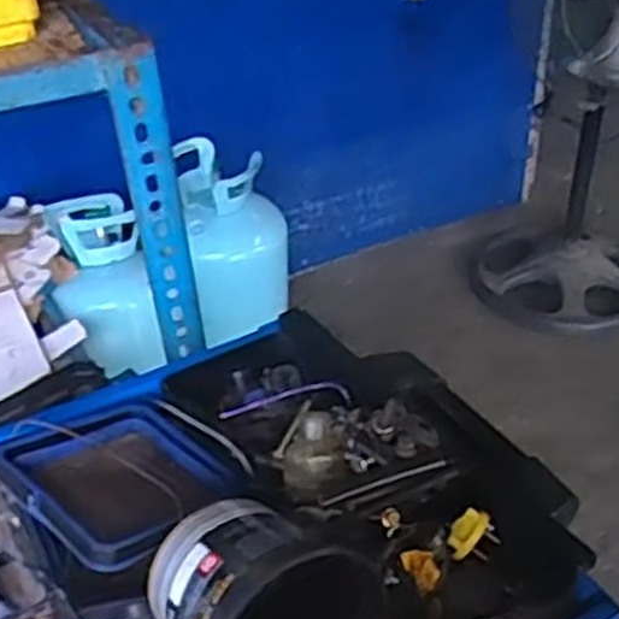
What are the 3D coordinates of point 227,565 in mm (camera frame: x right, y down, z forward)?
(-40, 124, 433)

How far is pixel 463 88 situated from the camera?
1.881m

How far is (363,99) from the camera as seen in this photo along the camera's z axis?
1.824m

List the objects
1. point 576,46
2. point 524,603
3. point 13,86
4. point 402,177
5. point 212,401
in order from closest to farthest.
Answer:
point 524,603 → point 13,86 → point 212,401 → point 576,46 → point 402,177

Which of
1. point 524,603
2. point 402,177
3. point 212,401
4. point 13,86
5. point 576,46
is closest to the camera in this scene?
point 524,603

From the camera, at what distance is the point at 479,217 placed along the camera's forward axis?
208.8 centimetres

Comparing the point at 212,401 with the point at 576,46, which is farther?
the point at 576,46

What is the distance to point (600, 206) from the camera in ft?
6.934

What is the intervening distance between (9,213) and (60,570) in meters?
1.101

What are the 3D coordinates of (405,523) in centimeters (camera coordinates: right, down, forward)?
(5.7, 12.8, 53.1)

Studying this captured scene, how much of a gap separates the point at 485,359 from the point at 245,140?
2.009 feet

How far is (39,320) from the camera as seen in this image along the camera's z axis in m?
1.374

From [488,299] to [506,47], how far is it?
48.5 centimetres

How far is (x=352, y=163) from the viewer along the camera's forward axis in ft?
6.247

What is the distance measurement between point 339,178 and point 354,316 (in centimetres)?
28.1

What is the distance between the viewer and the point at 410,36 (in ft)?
5.803

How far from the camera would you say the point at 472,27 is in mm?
1780

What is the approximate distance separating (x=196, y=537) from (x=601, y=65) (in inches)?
53.82

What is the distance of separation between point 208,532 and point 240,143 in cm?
136.1

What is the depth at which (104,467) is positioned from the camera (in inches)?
22.24

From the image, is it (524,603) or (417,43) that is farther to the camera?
(417,43)

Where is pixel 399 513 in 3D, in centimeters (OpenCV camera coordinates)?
(5.3, 12.1, 52.4)

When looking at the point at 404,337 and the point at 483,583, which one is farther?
the point at 404,337
